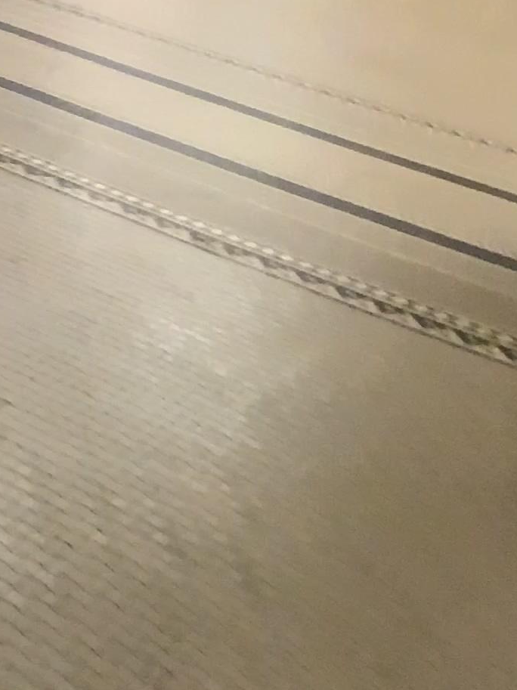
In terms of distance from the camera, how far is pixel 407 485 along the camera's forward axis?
2.45m

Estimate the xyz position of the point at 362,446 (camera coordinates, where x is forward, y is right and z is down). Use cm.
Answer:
(256, 22, 22)

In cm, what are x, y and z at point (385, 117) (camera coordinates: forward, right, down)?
(510, 52, -93)

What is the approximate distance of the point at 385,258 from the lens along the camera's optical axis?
3.62 meters

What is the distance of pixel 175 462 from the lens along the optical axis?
235cm

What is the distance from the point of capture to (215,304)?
309 cm

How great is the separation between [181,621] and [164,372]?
2.87 feet

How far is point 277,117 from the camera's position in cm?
483

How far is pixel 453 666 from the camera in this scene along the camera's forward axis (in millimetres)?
1936

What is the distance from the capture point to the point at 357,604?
204cm

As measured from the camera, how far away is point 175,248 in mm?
3396

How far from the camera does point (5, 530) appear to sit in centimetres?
204

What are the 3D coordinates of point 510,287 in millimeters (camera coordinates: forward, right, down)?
(3614, 738, -165)
